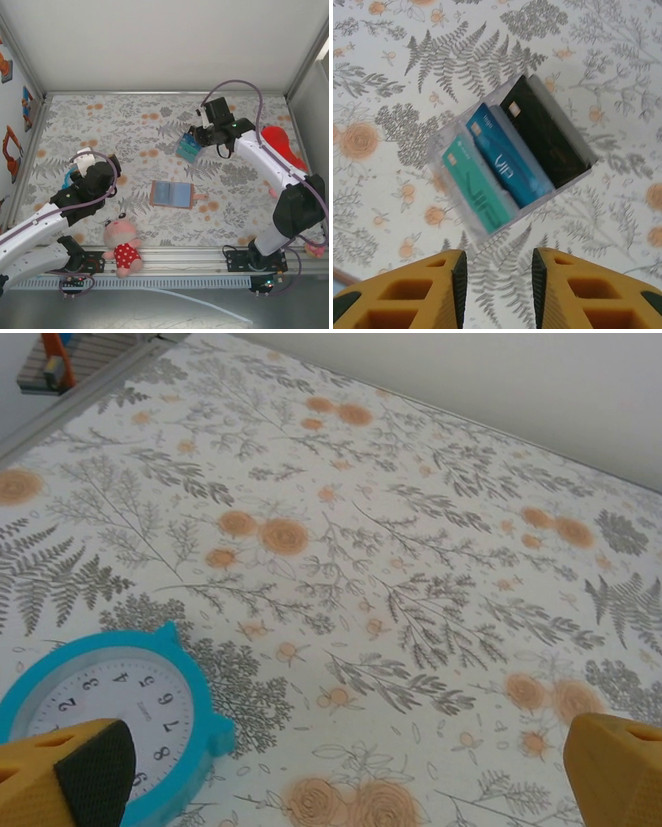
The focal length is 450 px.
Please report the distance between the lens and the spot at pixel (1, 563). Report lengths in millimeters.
313 millimetres.

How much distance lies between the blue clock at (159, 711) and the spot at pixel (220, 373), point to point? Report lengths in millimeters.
396 millimetres.

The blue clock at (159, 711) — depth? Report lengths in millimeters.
250 millimetres.

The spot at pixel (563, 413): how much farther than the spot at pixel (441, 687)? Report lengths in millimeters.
233 millimetres.

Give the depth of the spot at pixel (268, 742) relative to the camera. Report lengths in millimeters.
276 millimetres.

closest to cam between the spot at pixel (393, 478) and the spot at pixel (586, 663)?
The spot at pixel (586, 663).

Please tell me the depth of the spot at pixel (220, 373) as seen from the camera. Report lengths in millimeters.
499 millimetres.

